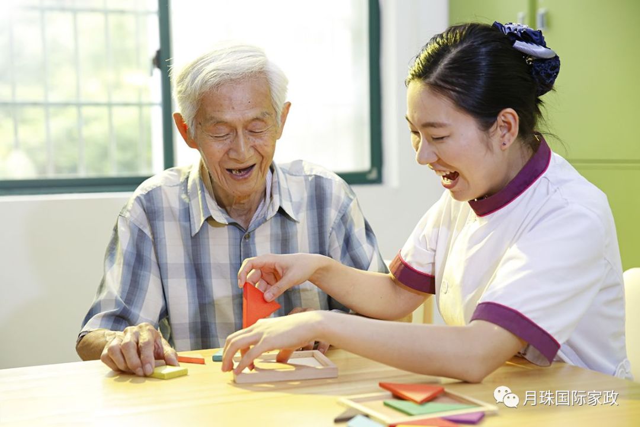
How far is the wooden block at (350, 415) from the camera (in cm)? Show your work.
Opposite edges: (333, 421), (359, 410)
Actual span: about 4.3 cm
Apparent span = sqrt((359 - 333)^2 + (421 - 410)^2) = 28 px
Focal length: about 720 px
Depth = focal length * actual span / apparent span = 720 * 4.3 / 28 = 110.6 cm
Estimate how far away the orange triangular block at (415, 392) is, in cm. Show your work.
Opposite edges: (379, 386), (444, 388)
Actual span: about 10.5 cm
Apparent span = sqrt((444 - 379)^2 + (388 - 386)^2) = 65 px
Depth = focal length * actual span / apparent span = 720 * 10.5 / 65 = 116.3 cm
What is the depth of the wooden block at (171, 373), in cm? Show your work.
Opposite edges: (152, 372), (188, 372)
Actual span: about 6.7 cm
Apparent span = 188 - 152 = 36 px
Depth = focal length * actual span / apparent span = 720 * 6.7 / 36 = 134.0 cm
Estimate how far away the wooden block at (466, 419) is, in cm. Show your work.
Opposite edges: (443, 418), (485, 414)
Actual span: about 6.2 cm
Apparent span = sqrt((485 - 443)^2 + (418 - 414)^2) = 42 px
Depth = focal length * actual span / apparent span = 720 * 6.2 / 42 = 106.3 cm
